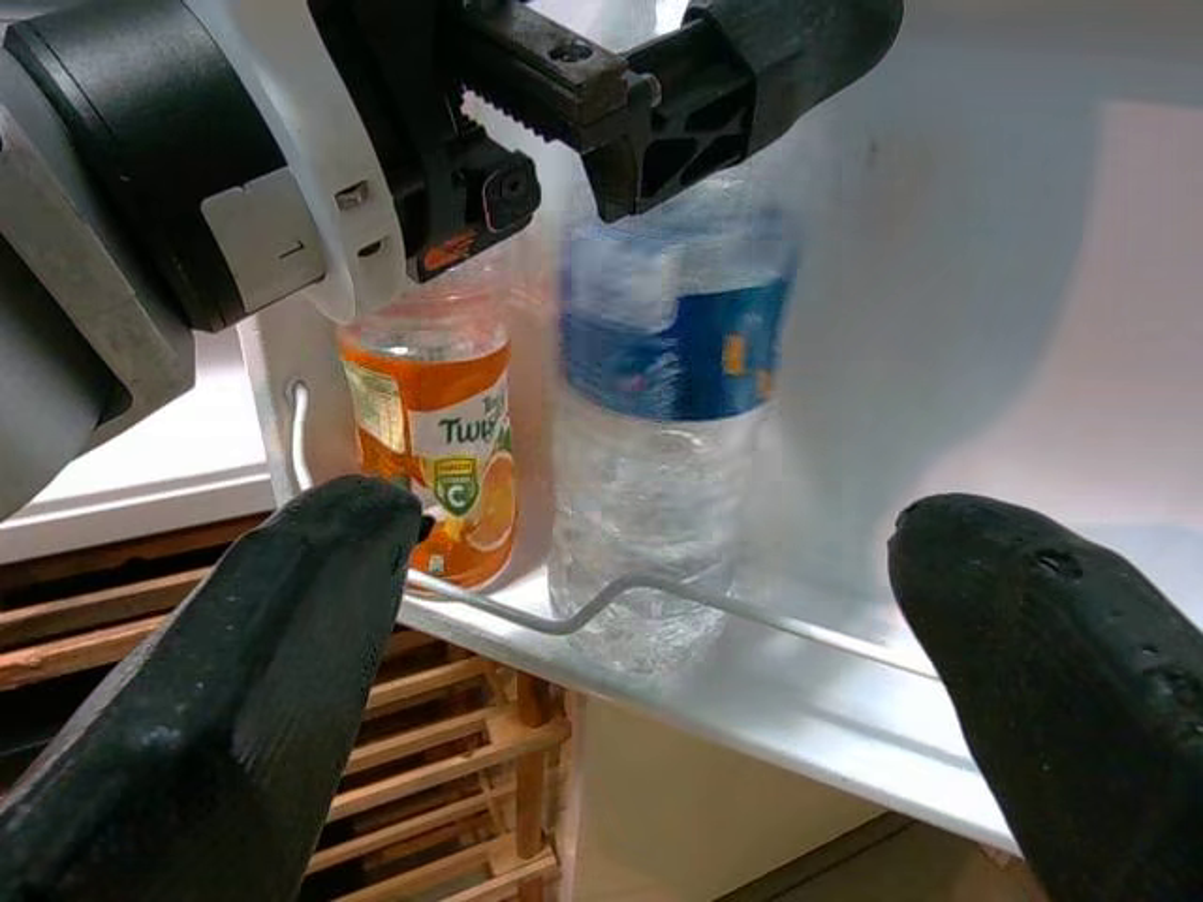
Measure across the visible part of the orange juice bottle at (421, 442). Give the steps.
Actual size ≈ 5.0 cm
Edges: (359, 446), (509, 438)
Size in pixels = sqrt((509 - 359)^2 + (446 - 438)^2) = 150 px
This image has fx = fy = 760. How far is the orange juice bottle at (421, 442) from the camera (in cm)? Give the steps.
Depth = focal length * actual size / size in pixels = 760 * 5.0 / 150 = 25.3 cm
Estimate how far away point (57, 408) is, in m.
0.093
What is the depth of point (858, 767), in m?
0.216
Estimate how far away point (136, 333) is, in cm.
10.0
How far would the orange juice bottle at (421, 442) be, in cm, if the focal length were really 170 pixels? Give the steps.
Depth = focal length * actual size / size in pixels = 170 * 5.0 / 150 = 5.7 cm
